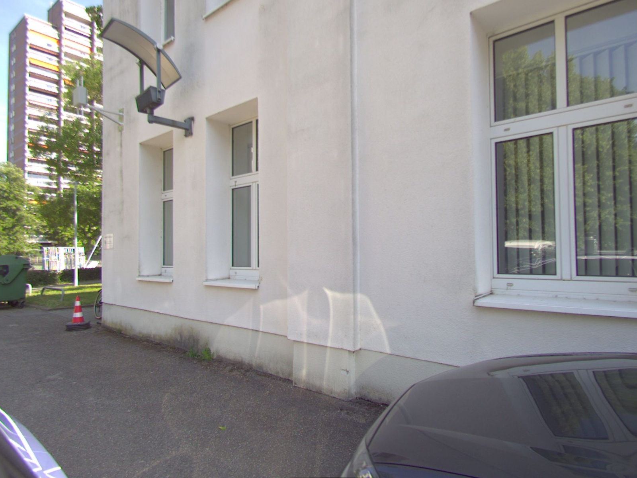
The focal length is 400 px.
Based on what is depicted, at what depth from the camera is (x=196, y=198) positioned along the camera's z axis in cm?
568

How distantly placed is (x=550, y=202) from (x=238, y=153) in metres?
4.33

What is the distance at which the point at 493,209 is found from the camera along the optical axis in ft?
10.8

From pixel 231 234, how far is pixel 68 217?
19.8 meters

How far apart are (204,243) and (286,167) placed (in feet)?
5.90

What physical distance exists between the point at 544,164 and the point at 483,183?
0.86 meters

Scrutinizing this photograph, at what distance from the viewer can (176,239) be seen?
22.4ft

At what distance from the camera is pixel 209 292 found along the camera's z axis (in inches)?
213

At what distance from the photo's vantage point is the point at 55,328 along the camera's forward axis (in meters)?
8.11

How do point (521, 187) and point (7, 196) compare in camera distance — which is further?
point (7, 196)

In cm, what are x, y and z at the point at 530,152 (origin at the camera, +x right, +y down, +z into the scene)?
(198, -79, 363)

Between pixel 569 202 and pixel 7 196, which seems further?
pixel 7 196

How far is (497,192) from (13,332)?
29.1 feet

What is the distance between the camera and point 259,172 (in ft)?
17.6

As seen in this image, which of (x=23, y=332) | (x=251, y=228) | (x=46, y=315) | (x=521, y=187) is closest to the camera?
(x=521, y=187)

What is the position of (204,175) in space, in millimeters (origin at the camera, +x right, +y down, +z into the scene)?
(-1591, -862, 5587)

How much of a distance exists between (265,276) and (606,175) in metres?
3.86

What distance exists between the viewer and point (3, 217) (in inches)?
1908

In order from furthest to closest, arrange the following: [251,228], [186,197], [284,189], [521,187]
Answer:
[186,197]
[251,228]
[284,189]
[521,187]

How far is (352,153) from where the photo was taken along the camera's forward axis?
3751 millimetres

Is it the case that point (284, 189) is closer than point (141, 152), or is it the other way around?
point (284, 189)

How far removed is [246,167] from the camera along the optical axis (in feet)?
20.4

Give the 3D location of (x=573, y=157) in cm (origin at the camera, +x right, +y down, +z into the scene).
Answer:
(195, -60, 297)
